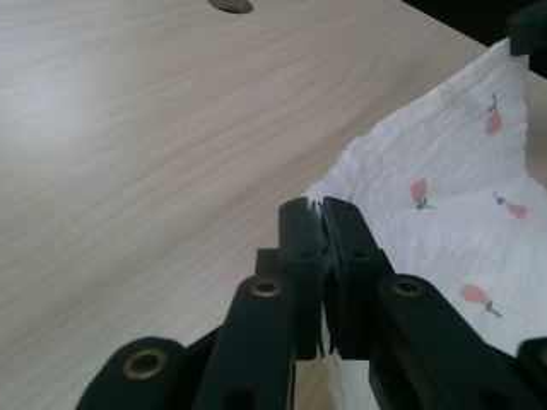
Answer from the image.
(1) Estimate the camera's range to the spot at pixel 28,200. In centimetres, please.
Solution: The depth is 19.3 cm.
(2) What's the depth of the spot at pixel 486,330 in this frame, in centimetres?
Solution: Close to 20.2 cm.
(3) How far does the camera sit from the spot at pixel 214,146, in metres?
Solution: The spot at pixel 214,146 sits about 0.249 m away.
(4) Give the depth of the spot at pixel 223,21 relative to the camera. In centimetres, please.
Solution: Roughly 35.9 cm from the viewpoint.
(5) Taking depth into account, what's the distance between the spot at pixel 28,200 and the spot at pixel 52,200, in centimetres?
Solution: approx 1.1 cm
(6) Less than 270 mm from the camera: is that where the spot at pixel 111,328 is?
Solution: yes
